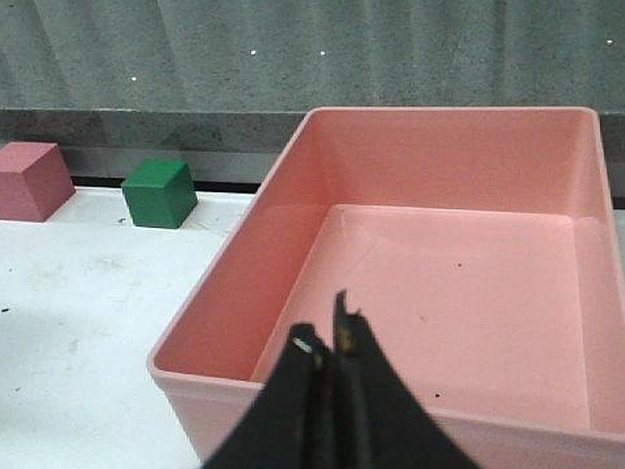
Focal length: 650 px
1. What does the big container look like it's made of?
It looks like smooth molded plastic.
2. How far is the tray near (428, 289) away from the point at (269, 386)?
Roughly 17.1 inches
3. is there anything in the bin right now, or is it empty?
Looks empty
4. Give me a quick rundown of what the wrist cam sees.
A pink open-topped bin sits on a white surface, with dark gripper fingers in front of it at the bottom of the frame. Two blocks, one green and one pinkish red, are off to the left. A grey-green speckled backdrop runs across the top.
